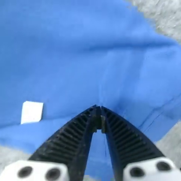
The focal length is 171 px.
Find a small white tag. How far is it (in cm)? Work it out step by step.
Pixel: (32, 111)
Endpoints: (21, 112), (42, 114)
Span in pixels = √((42 − 21)² + (114 − 112)²) = 21 px
Actual span ≈ 2.0 cm
Distance from the camera = focal length × actual span / span in pixels = 171 × 2.0 / 21 = 16.3 cm
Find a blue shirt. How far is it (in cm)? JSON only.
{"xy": [87, 56], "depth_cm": 13.5}
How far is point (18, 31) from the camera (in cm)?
12.7
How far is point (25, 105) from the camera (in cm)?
15.5
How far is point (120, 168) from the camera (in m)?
0.081
